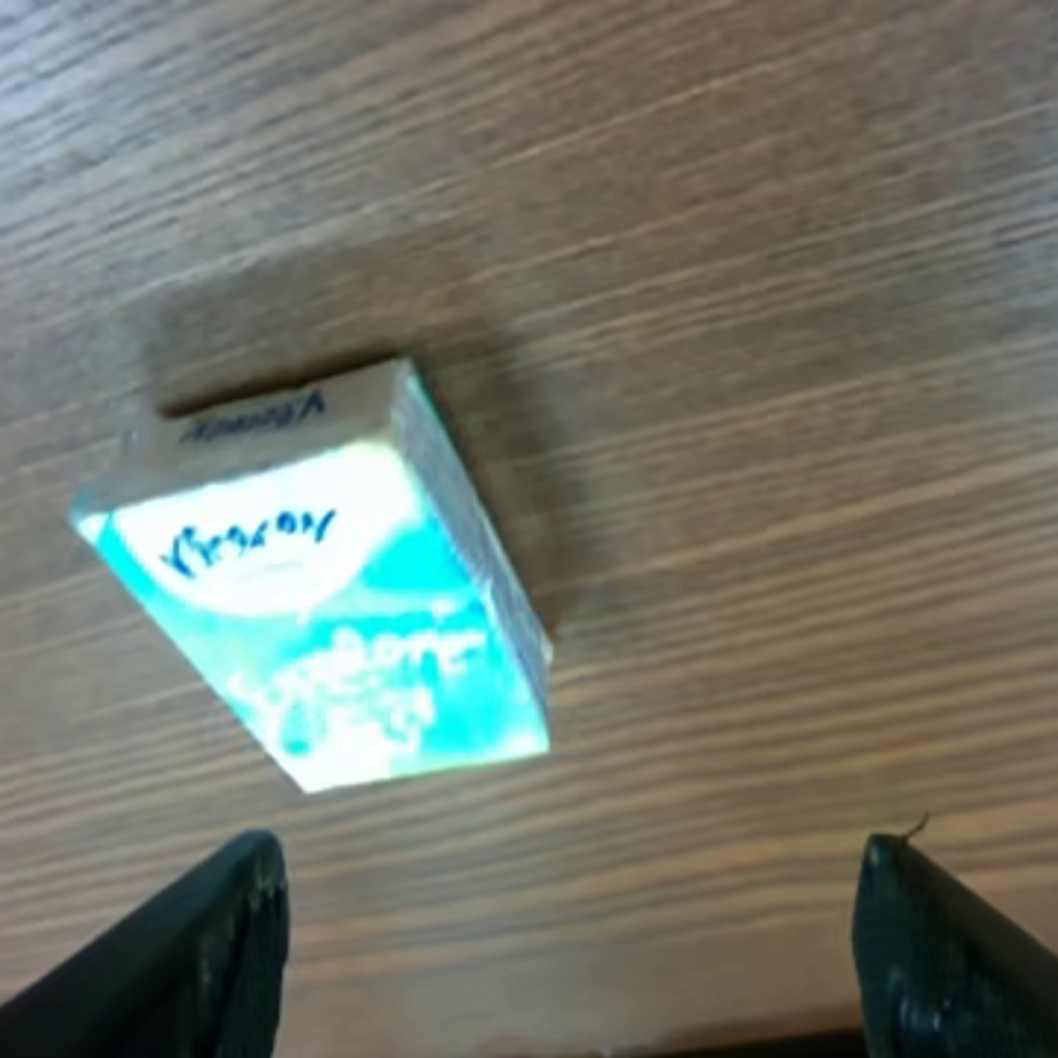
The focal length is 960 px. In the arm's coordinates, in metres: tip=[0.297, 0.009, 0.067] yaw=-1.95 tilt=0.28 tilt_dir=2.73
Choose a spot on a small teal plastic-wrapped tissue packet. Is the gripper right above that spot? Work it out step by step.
Small teal plastic-wrapped tissue packet: pixel (289, 527)
Going straight down, the gripper lands at: (576, 420)
Error right in the picture ≈ -0.041 m
Error up in the picture ≈ 0.000 m
Picture right, in the arm's axes = (cos(yaw), sin(yaw)) = (cos(-1.95), sin(-1.95)) = (-0.370, -0.929)
Picture up, in the arm's axes = (-sin(yaw), cos(yaw)) = (0.929, -0.370)
Move = error right × picture right + error up × picture up = -0.041 × (-0.370, -0.929) + 0.000 × (0.929, -0.370) = (0.015, 0.038) m
Goal = tip + move = (0.297, 0.009) + (0.015, 0.038) = (0.312, 0.047) m
Distance to move = √(0.015² + 0.038²) = 0.041 m
Lined up (within 0.02 m)? 0.041 ≥ 0.02, so no
